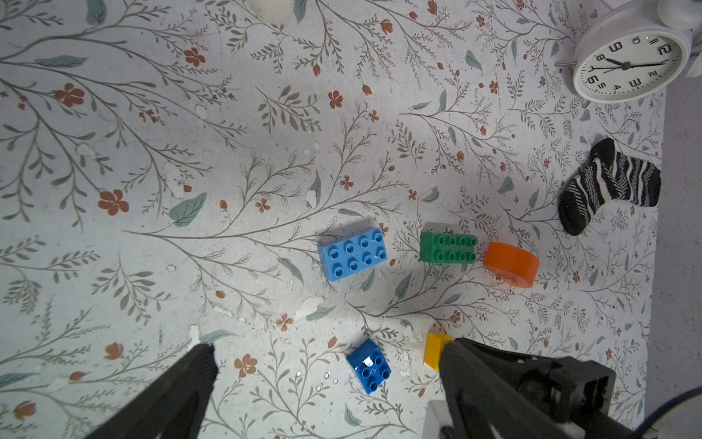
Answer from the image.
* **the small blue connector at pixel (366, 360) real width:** 0.031 metres
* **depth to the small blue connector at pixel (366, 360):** 0.239 metres
